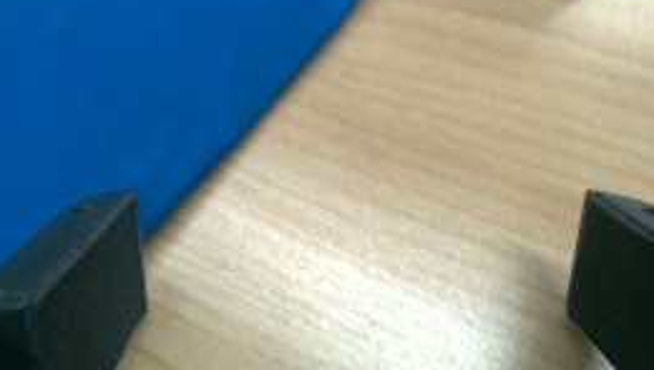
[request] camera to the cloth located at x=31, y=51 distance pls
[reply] Its depth is about 13.2 centimeters.
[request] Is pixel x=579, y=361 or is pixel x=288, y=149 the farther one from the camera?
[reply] Pixel x=288, y=149 is farther.
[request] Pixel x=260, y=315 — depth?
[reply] Looks like 10.5 centimeters.
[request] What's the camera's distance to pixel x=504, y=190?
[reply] It's 11.9 centimeters away.
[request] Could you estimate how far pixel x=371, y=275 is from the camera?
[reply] Roughly 10.9 centimeters.
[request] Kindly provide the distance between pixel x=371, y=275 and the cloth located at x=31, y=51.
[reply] I'd say 9.9 centimeters.
